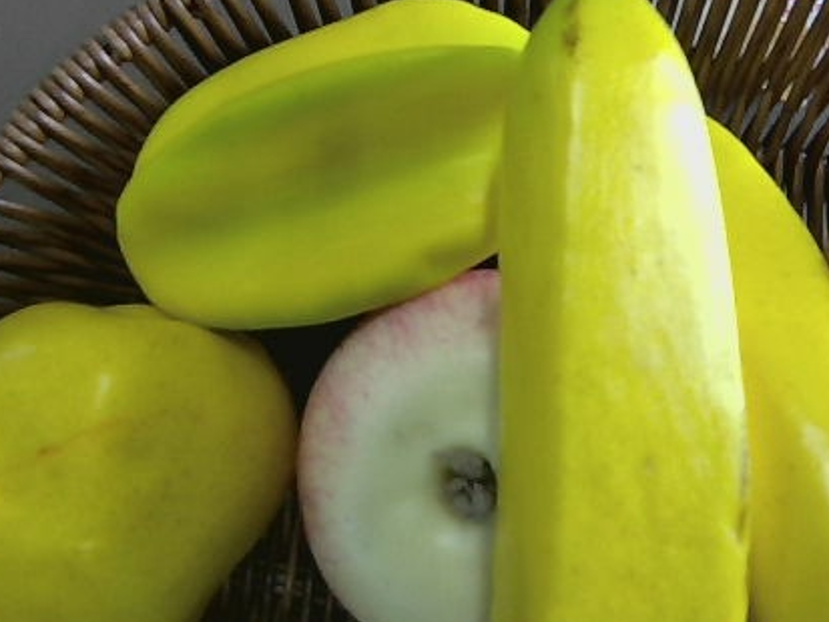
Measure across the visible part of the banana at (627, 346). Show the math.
Physical size ≈ 3.5 cm
Edge pixels: (503, 342), (737, 351)
Apparent size = √((737 − 503)² + (351 − 342)²) = 234 px
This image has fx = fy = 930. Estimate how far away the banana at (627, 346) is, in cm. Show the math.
Depth = focal length × physical size ÷ apparent size = 930 × 3.5 ÷ 234 = 13.9 cm
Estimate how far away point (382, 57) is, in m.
0.181
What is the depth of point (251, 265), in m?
0.185
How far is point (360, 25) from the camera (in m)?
0.197
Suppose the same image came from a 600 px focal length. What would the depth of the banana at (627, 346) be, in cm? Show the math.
Depth = focal length × physical size ÷ apparent size = 600 × 3.5 ÷ 234 = 9.0 cm
